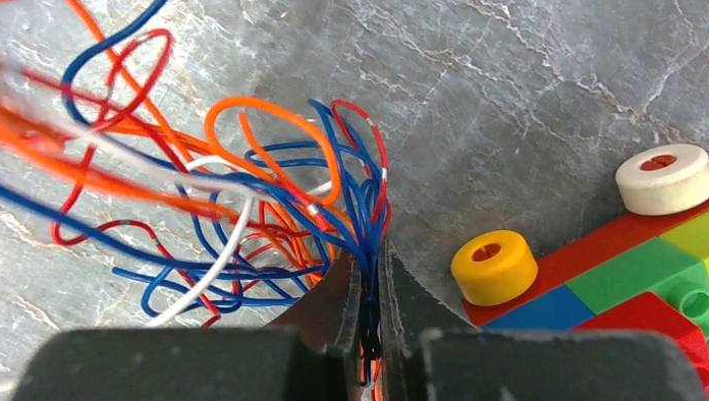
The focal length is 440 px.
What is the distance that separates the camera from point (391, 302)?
3.55 inches

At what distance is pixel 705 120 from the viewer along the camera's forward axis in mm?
150

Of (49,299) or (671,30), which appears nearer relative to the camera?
(671,30)

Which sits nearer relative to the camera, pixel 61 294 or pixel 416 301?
pixel 416 301

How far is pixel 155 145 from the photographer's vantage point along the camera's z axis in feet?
0.50

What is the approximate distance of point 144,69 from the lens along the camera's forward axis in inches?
5.69

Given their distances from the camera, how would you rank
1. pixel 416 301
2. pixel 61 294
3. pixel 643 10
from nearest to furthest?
pixel 416 301 < pixel 643 10 < pixel 61 294

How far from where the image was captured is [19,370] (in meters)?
0.18

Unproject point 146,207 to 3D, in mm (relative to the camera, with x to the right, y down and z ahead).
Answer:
(-73, 2, 158)

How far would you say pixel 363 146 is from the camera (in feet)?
0.50

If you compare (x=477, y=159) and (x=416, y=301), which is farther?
(x=477, y=159)

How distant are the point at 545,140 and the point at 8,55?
17.9 cm

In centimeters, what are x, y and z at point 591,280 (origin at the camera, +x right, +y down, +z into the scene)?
(7.4, 2.5, 13.3)

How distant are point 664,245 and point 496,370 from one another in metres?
0.13

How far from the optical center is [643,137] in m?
0.15

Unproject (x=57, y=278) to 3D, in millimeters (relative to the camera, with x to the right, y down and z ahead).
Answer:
(-108, 29, 166)

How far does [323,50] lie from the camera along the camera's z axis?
0.470 feet

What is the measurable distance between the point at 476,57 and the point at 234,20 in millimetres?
79

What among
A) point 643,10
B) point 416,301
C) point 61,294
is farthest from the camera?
point 61,294

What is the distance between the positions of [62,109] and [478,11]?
140 millimetres

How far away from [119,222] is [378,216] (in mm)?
93

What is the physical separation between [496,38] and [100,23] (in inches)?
4.99

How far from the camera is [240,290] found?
0.17m
